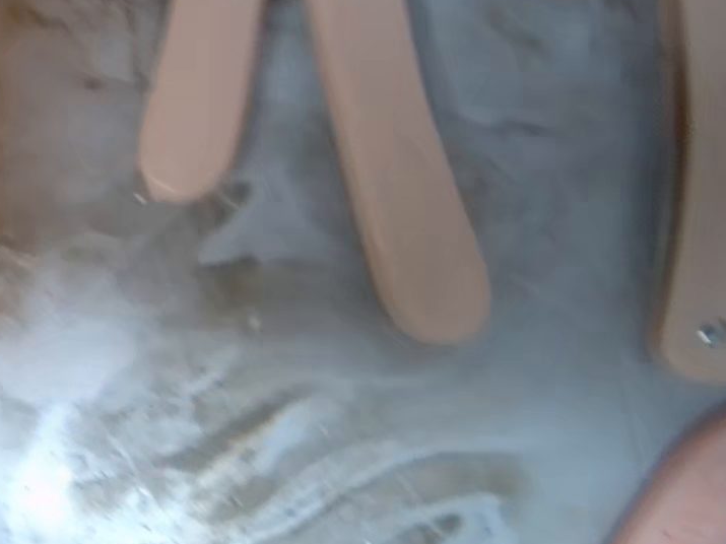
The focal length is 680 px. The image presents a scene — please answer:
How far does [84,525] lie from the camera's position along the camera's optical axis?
0.545 feet

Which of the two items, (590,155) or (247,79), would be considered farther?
(590,155)

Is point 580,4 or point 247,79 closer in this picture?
point 247,79

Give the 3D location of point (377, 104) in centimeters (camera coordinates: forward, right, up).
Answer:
(16.4, 0.1, 3.4)

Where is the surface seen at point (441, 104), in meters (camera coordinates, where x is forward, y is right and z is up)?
(0.175, 0.015, 0.035)

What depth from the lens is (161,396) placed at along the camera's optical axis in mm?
167

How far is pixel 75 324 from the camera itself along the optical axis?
6.30 inches

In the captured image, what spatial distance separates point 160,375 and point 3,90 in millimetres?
76

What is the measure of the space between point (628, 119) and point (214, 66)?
0.306ft

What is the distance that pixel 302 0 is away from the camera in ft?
0.545

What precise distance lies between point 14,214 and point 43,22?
4.3cm

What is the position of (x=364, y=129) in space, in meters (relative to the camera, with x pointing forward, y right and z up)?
(0.164, -0.002, 0.029)

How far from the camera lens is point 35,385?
15.9 cm

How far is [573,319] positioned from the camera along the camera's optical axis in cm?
18.8

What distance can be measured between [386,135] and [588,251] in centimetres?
5.5

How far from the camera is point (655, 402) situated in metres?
0.195

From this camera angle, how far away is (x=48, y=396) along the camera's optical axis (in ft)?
0.526

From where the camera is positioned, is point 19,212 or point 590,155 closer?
point 19,212

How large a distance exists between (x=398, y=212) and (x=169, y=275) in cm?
5.4

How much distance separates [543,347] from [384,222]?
0.166 feet

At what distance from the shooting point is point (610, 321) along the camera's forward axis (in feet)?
0.625
